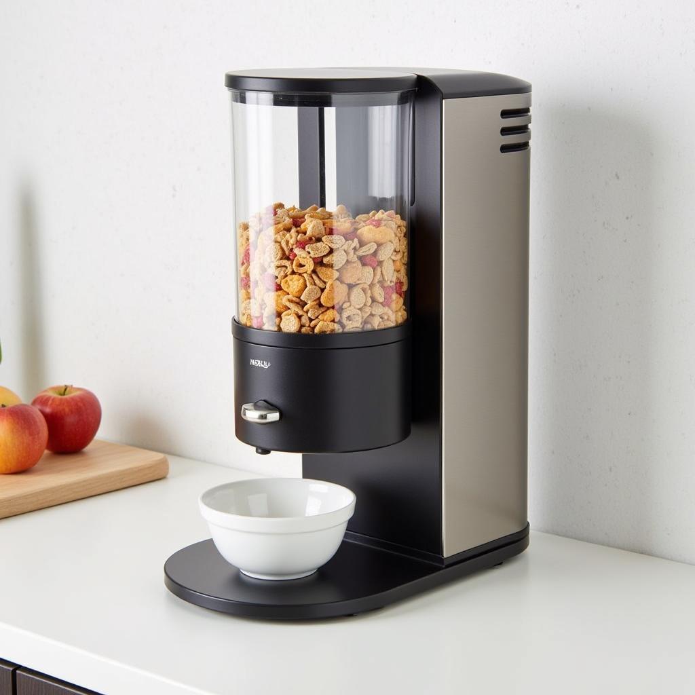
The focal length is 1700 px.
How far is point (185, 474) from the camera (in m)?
1.71
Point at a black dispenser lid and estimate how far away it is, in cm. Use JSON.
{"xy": [320, 80], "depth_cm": 125.6}
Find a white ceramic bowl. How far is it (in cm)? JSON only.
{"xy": [277, 524], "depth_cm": 128.6}
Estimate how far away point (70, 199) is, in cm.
186.6
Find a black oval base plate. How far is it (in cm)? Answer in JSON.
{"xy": [320, 588], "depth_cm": 131.0}
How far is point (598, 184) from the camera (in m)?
1.42
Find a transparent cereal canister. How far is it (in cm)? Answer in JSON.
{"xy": [322, 199], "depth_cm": 133.0}
